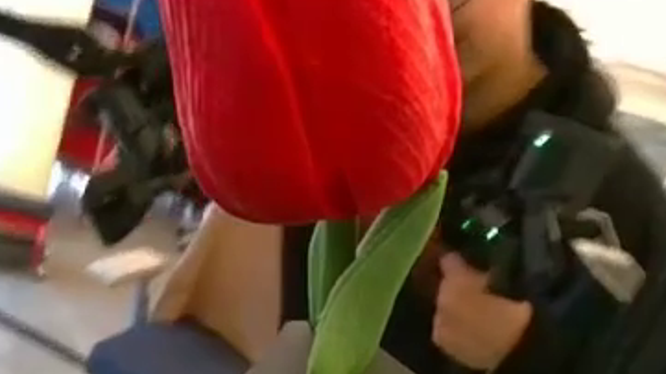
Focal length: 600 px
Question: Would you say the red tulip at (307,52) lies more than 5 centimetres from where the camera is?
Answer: Yes

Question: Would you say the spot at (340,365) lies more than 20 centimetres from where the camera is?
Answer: No

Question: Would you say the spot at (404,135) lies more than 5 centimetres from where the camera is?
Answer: Yes

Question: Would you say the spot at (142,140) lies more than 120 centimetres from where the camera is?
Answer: No

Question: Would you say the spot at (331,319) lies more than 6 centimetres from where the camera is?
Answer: Yes

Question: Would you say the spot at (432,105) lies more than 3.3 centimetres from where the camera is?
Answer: Yes

